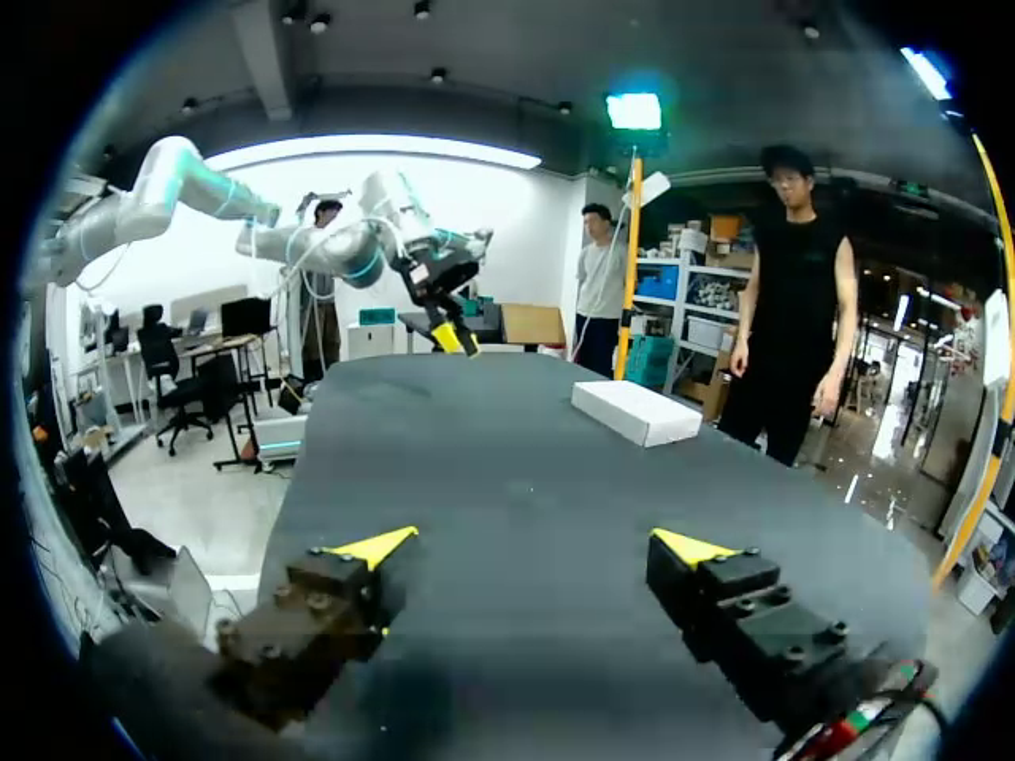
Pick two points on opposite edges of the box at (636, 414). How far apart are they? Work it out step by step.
Real span ≈ 22.9 cm
Edge pixels: (573, 388), (691, 437)
Span in pixels = √((691 − 573)² + (437 − 388)²) = 128 px
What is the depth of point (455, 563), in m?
0.242
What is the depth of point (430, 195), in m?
2.850
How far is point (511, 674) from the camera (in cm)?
15.4
